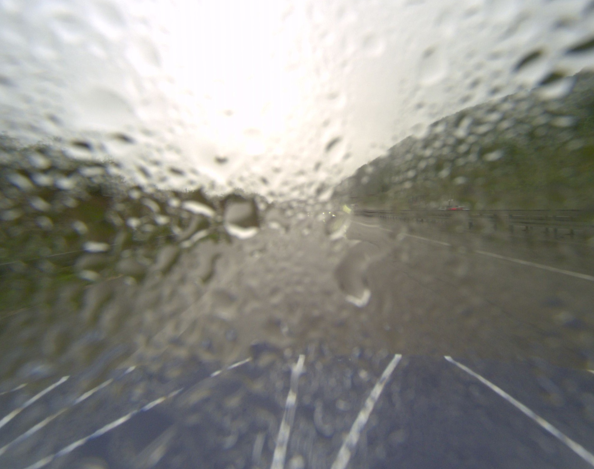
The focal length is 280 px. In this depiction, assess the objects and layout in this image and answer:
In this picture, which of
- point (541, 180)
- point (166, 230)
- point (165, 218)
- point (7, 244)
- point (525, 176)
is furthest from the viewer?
point (525, 176)

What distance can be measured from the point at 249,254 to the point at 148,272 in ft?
12.4

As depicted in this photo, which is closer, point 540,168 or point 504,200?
point 504,200

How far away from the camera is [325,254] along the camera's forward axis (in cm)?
1063

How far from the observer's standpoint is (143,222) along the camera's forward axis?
703 inches

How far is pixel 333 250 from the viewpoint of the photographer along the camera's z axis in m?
11.4

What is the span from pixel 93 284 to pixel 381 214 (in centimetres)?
3852

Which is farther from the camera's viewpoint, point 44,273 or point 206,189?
point 206,189

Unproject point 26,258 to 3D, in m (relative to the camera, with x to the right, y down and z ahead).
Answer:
(-8.49, 0.73, 9.20)

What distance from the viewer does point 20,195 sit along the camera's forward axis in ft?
41.9

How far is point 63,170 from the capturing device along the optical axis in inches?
604

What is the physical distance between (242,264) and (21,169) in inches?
490

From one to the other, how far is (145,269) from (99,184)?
1292 centimetres

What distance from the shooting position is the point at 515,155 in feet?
217

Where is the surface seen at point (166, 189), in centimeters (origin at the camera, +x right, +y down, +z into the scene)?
(-1473, -518, 3195)

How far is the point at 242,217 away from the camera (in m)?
40.2

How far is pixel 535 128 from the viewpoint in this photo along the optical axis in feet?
244

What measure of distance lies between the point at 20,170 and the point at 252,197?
40.7m

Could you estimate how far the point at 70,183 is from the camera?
53.6 feet

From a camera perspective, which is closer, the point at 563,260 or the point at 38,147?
the point at 563,260

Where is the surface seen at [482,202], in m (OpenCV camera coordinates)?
(35.85, -6.29, 53.71)

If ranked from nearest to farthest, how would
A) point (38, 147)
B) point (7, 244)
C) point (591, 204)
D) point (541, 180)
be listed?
point (7, 244)
point (38, 147)
point (591, 204)
point (541, 180)

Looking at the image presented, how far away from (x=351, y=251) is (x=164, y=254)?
7.72 meters
